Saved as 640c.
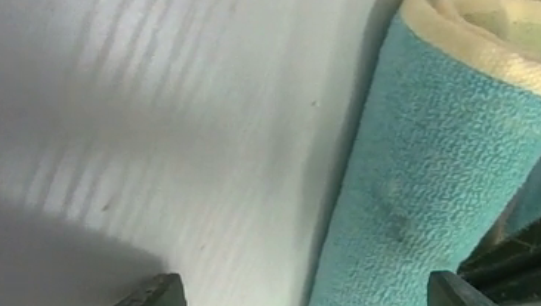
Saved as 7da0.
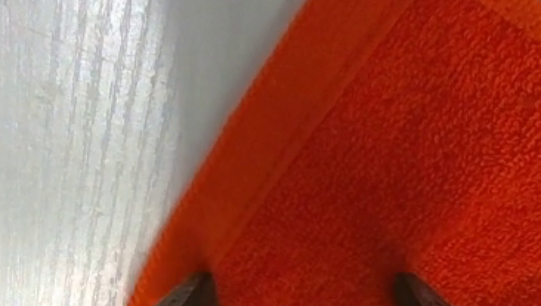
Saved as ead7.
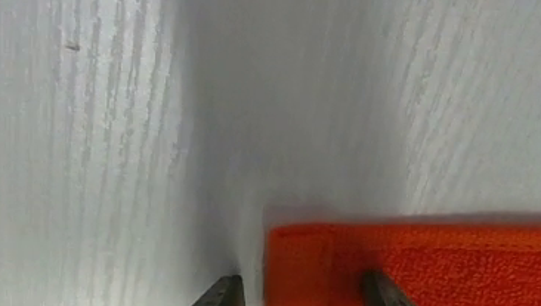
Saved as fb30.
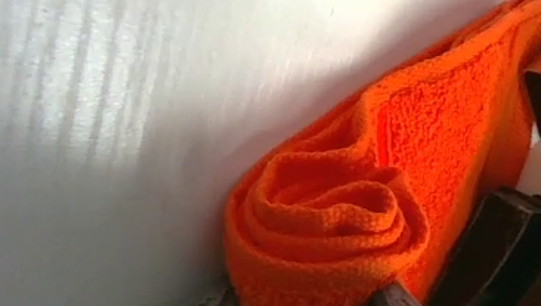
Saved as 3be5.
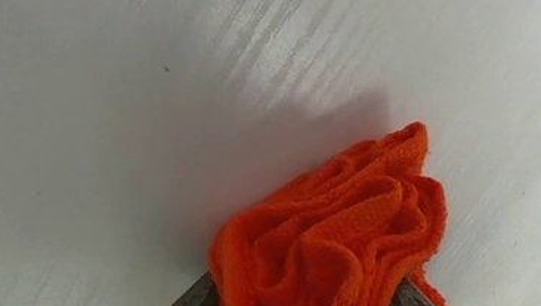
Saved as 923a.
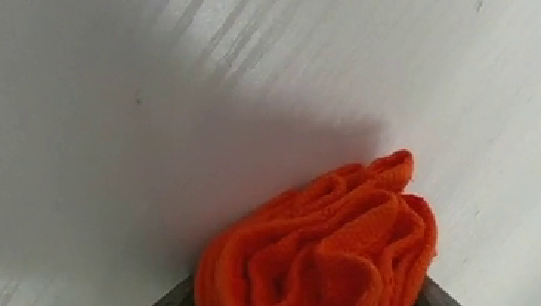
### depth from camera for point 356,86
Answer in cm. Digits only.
13.7

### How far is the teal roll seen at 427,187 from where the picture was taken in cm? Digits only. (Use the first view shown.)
15.5

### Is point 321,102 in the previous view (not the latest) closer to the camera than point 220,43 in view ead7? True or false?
False

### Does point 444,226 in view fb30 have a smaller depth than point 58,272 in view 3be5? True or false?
False

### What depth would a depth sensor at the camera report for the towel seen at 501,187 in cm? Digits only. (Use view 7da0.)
12.8

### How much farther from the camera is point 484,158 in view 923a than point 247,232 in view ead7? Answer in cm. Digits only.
4.9

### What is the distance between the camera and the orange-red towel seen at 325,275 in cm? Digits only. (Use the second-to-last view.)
12.1

